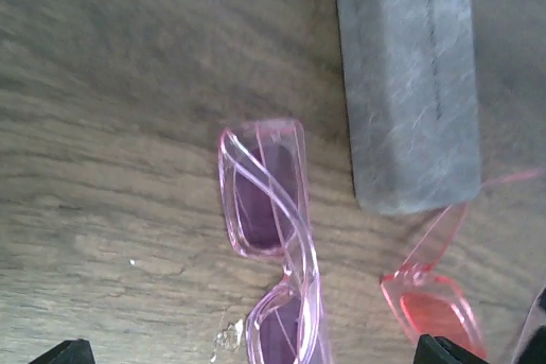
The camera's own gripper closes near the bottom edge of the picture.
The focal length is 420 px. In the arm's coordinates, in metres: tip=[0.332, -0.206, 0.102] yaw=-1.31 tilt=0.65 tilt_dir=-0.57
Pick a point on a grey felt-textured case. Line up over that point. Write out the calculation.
Grey felt-textured case: at (404, 11)
Spot straight below the gripper: (147, 292)
Gap right in the image: about 0.113 m
Gap up in the image: about 0.128 m
Image right, in the arm's axes = (cos(yaw), sin(yaw)) = (cos(-1.31), sin(-1.31)) = (0.258, -0.966)
Image up, in the arm's axes = (-sin(yaw), cos(yaw)) = (0.966, 0.258)
Move = gap right * image right + gap up * image up = 0.113 * (0.258, -0.966) + 0.128 * (0.966, 0.258) = (0.153, -0.076) m
Goal = tip + move = (0.332, -0.206) + (0.153, -0.076) = (0.485, -0.282) m
Length of the move = sqrt(0.153^2 + (-0.076)^2) = 0.171 m
Lined up to begin with (within 0.02 m)? 0.171 >= 0.02, so no
